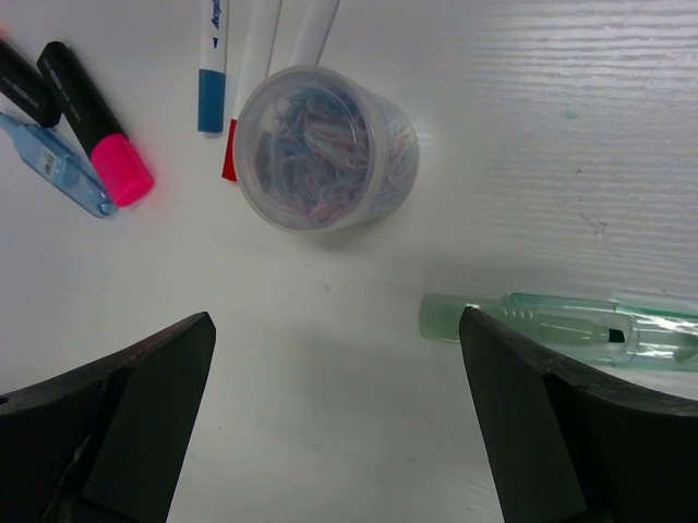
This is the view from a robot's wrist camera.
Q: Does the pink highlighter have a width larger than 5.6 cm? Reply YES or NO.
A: NO
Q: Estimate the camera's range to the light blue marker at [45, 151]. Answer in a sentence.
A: In this image, the depth of the light blue marker at [45, 151] is roughly 26.2 cm.
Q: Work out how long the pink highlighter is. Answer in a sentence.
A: The overall length of the pink highlighter works out to 10.3 cm.
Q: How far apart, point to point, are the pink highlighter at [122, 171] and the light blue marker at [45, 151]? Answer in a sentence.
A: In the real scene, the pink highlighter at [122, 171] and the light blue marker at [45, 151] are separated by 6.8 cm, point to point.
